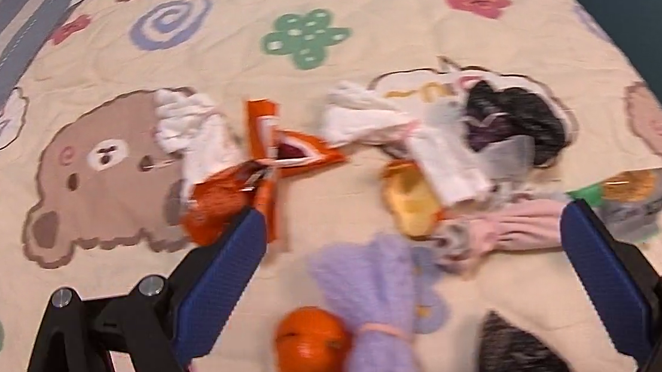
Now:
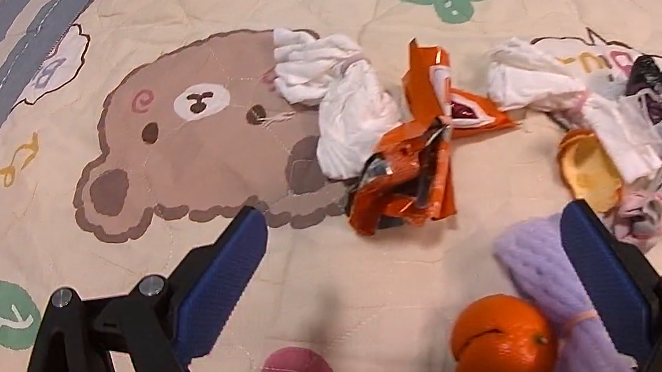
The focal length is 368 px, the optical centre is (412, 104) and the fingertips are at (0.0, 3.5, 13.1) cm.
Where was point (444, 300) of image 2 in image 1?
[276, 310]
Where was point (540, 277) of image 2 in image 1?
[335, 293]
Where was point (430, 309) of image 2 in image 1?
[265, 316]
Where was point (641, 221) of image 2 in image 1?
[446, 244]
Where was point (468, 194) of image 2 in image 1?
[300, 222]
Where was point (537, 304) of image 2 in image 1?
[337, 316]
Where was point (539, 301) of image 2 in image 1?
[337, 313]
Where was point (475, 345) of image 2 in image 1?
[282, 347]
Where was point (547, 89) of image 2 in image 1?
[370, 125]
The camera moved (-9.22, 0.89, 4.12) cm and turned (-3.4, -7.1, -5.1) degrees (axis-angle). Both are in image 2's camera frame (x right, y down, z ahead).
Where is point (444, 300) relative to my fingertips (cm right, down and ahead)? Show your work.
In image 1: (276, 310)
Lens distortion: too large to triangulate
Depth ≈ 17.6 cm
Right of the camera ≈ 1.7 cm
Down from the camera ≈ 10.4 cm
From the fingertips = (right, down, depth) − fingertips = (1.7, 10.4, 17.6) − (0.0, 3.5, 13.1) = (1.7, 6.9, 4.5) cm
Is that point where the fingertips would close? no
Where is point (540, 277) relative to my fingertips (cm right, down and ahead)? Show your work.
In image 1: (335, 293)
Lens distortion: too large to triangulate
Depth ≈ 16.0 cm
Right of the camera ≈ 6.3 cm
Down from the camera ≈ 8.5 cm
From the fingertips = (right, down, depth) − fingertips = (6.3, 8.5, 16.0) − (0.0, 3.5, 13.1) = (6.3, 5.0, 2.9) cm
Is that point where the fingertips would close? no
